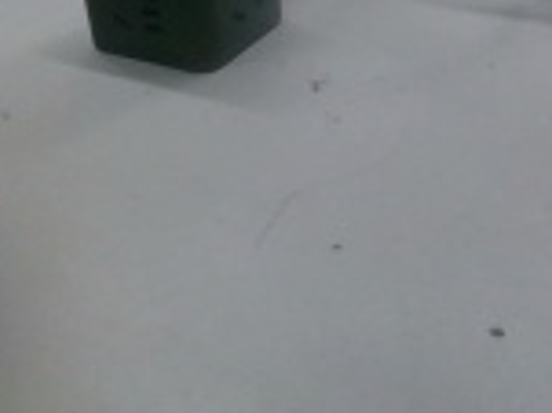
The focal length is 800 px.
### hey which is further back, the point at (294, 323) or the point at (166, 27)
the point at (166, 27)

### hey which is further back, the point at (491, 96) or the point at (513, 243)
the point at (491, 96)

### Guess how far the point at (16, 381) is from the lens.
17.6 cm

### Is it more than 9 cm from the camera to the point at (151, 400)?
yep

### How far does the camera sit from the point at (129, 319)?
19.0 cm

